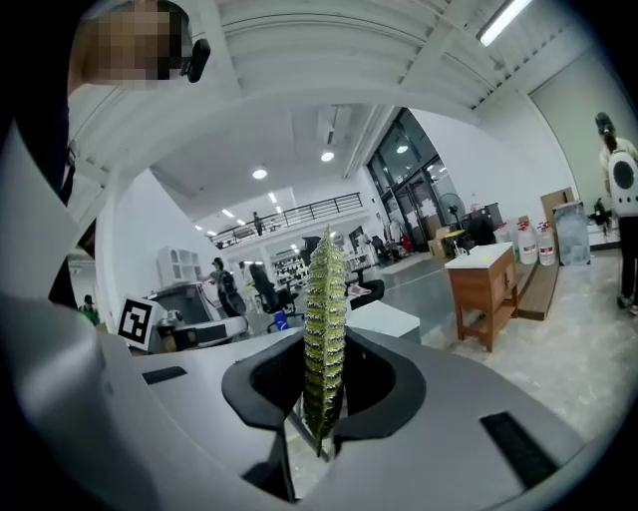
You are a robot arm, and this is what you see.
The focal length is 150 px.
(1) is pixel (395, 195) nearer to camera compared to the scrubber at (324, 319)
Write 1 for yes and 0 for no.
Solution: 0
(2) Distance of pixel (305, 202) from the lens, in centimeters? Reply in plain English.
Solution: From the lens, pixel (305, 202) is about 643.3 centimeters away.
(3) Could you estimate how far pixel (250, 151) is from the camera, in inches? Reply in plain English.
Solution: In this image, the depth of pixel (250, 151) is roughly 162.6 inches.
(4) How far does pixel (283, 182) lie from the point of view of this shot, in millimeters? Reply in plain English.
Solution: Pixel (283, 182) is at a depth of 6115 millimeters.
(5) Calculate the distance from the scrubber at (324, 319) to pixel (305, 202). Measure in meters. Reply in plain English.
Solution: distance from the scrubber at (324, 319) to pixel (305, 202) is roughly 6.848 meters
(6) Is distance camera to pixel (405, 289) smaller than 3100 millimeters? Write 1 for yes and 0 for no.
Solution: 1
